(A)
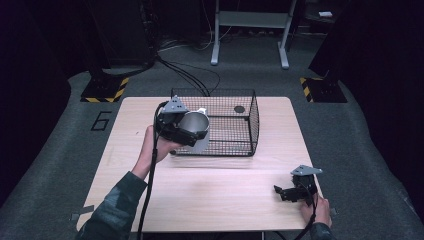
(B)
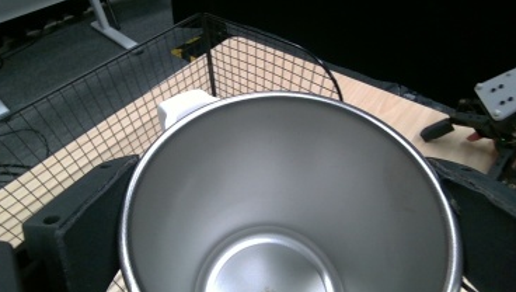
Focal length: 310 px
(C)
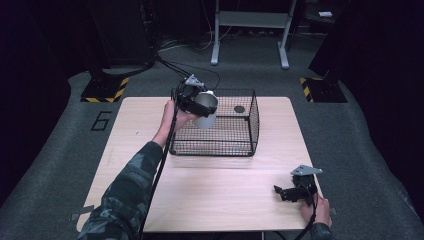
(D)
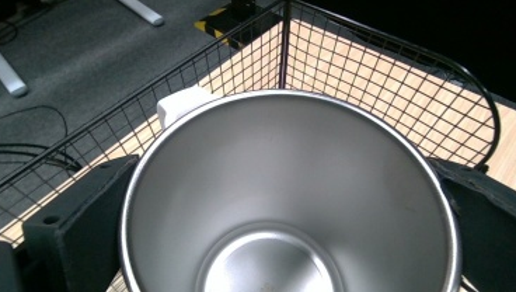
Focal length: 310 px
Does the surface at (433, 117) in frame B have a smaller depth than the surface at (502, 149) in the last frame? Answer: no
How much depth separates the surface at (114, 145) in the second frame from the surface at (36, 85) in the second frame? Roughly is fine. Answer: 1145 mm
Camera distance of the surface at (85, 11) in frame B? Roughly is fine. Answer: 2117 mm
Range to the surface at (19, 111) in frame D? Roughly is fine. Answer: 1292 mm
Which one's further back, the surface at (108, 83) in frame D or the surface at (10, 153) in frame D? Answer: the surface at (108, 83) in frame D
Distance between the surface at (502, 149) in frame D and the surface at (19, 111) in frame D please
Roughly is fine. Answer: 1624 mm
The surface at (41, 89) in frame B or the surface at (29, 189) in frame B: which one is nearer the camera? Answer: the surface at (29, 189) in frame B
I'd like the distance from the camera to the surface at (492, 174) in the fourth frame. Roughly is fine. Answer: 348 mm
